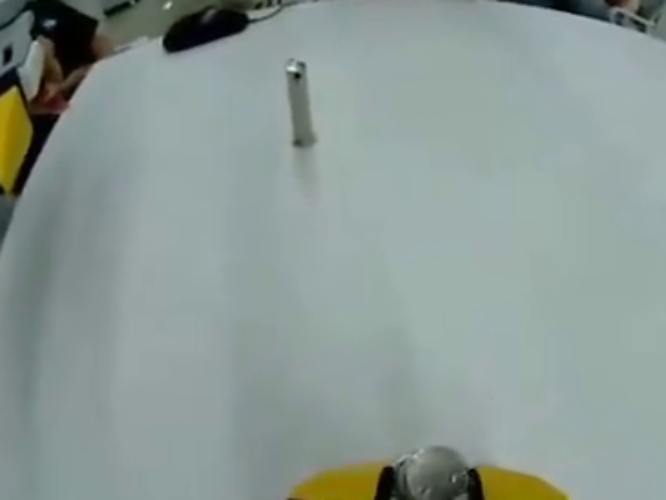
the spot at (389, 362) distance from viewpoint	181 millimeters
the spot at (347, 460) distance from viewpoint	154 millimeters
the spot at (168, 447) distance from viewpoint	163 millimeters
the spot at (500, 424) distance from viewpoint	157 millimeters
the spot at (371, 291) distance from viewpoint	204 millimeters
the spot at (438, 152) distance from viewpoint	267 millimeters
